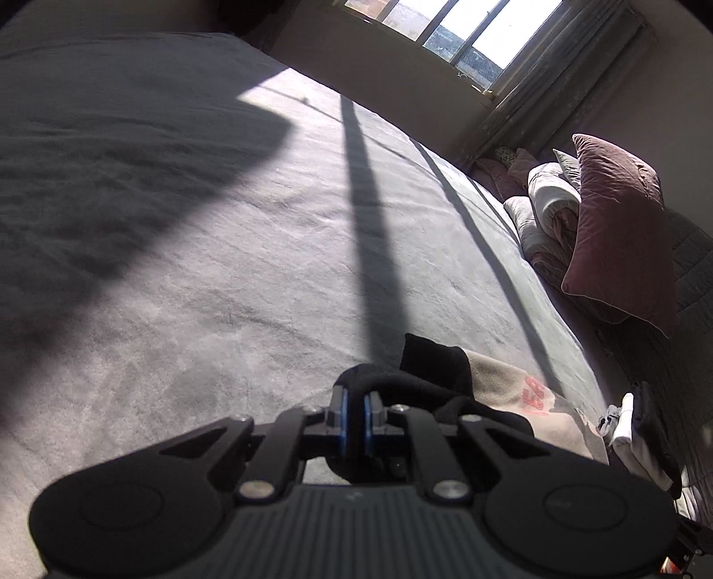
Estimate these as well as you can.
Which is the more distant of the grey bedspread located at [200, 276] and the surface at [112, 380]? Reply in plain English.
The grey bedspread located at [200, 276] is further.
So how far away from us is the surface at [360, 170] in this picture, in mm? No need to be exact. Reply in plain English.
Around 580mm.
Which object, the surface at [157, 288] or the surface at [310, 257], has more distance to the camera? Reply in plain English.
The surface at [310, 257] is deeper.
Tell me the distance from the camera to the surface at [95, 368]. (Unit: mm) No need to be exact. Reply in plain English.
143mm or so.
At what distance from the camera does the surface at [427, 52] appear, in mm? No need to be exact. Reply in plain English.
Somewhere near 1755mm.
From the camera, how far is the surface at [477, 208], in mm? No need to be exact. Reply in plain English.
I'd estimate 977mm.
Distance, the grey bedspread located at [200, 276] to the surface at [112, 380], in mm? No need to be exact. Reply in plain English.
106mm
